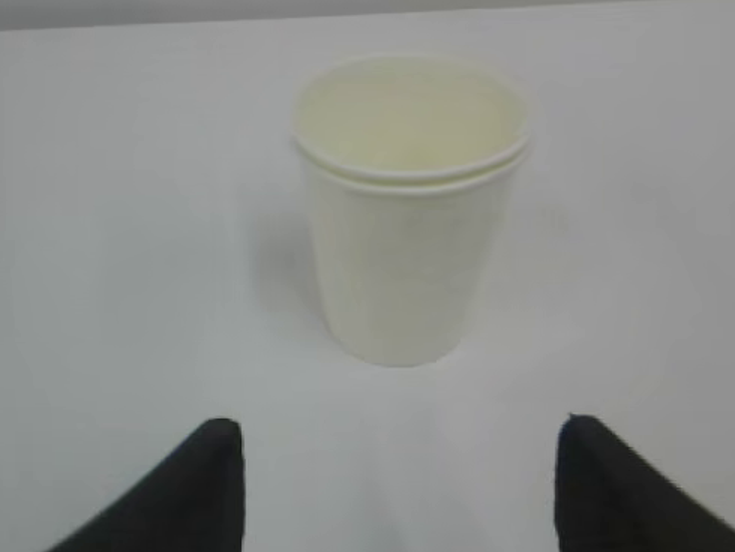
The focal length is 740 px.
camera to the surface at <210, 383> distance pls
Report lengths in centimetres. Round it. Tell me briefly. The estimated depth of the surface at <210, 383> from the camera is 24 cm.
What's the distance to the paper cup at <413, 212> from the camera position? Report lengths in centimetres. Round it. Tell me briefly. The paper cup at <413, 212> is at a depth of 19 cm.
Looking at this photo, would you say the surface at <158, 186> is nearer to the camera than the surface at <453, 87>? Answer yes or no. No.
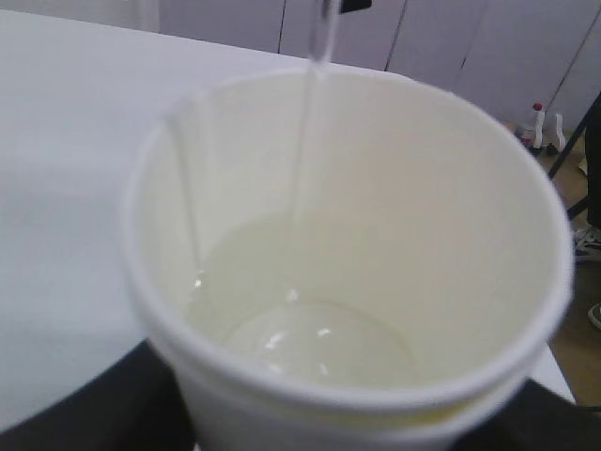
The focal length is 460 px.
camera to the surface at <524, 66> distance pls
Report lengths in centimetres. Round it. Tell me briefly. The estimated depth of the surface at <524, 66> from the camera is 148 cm.
What's the distance to the surface at <255, 62> from the camera position? Report lengths in centimetres. Round it. Tell me briefly. The surface at <255, 62> is at a depth of 42 cm.
Looking at this photo, would you say the surface at <591, 256> is nearer to the camera than the surface at <492, 104>? Answer yes or no. Yes.
